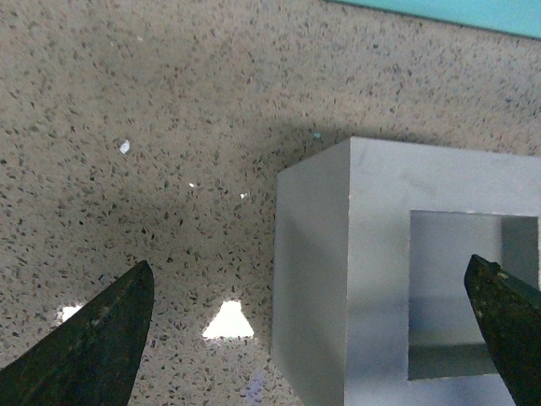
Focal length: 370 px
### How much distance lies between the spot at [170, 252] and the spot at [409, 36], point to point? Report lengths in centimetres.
approximately 17.1 centimeters

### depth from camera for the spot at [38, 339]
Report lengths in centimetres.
approximately 14.9 centimeters

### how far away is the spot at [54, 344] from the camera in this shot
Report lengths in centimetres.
approximately 6.8 centimeters

